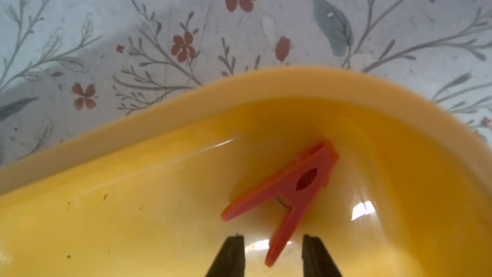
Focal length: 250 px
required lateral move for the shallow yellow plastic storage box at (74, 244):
left
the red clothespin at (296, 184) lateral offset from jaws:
right: 1 cm
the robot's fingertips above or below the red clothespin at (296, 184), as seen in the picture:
below
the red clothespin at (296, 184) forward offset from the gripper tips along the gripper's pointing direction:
2 cm
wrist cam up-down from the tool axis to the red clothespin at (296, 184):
up: 1 cm
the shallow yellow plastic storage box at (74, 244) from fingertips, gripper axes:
left: 11 cm, down: 3 cm, forward: 2 cm
